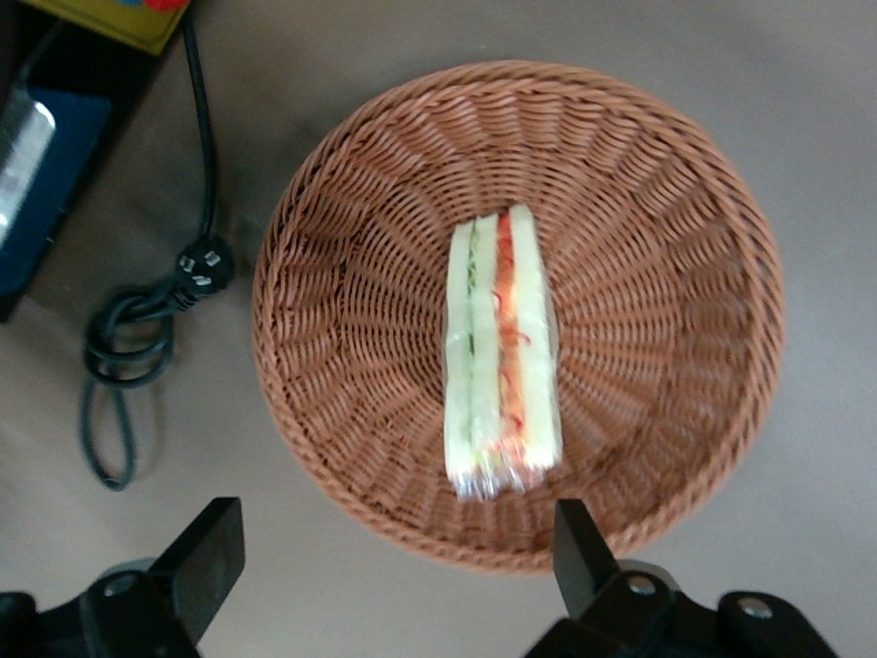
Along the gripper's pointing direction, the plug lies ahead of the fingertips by twenty-two centimetres.
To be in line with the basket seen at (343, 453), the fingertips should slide five centimetres left.
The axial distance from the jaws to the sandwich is ten centimetres.
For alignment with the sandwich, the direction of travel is right.
